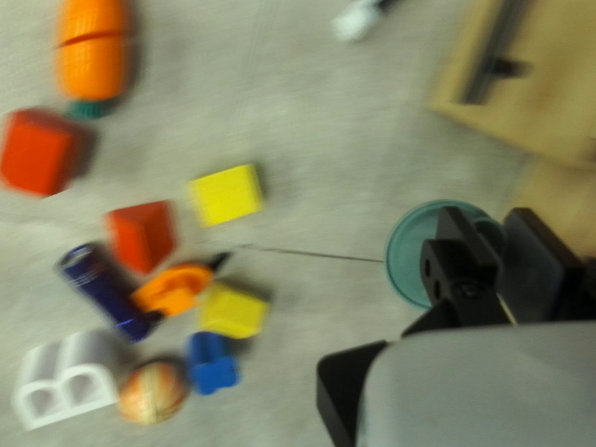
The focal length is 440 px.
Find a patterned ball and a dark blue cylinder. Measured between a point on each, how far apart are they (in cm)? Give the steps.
Patterned ball: pixel (153, 392), depth ≈ 36.1 cm
Dark blue cylinder: pixel (104, 290), depth ≈ 32.1 cm
Difference across the image ≈ 9.2 cm
Depth difference = 36.1 − 32.1 = 4.0 cm
Distance = √(difference across the image² + depth difference²) = √(9.2² + 4.0²) = 10.0 cm
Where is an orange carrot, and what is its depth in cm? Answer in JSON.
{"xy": [93, 49], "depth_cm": 24.0}
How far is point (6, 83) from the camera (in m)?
0.264
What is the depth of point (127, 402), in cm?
36.0
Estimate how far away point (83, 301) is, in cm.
34.6
